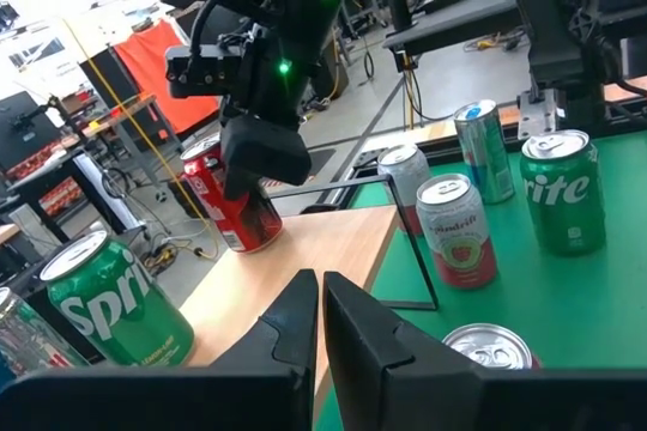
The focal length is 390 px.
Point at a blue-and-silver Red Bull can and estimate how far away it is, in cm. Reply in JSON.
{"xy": [476, 119], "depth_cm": 48.8}
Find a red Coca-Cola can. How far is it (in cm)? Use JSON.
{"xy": [247, 219], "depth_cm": 39.9}
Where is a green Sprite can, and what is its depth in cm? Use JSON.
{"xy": [106, 293], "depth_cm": 27.3}
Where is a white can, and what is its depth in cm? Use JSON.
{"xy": [404, 163], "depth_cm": 50.3}
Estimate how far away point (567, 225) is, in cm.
39.5
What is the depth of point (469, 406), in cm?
3.7
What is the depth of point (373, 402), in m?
0.063
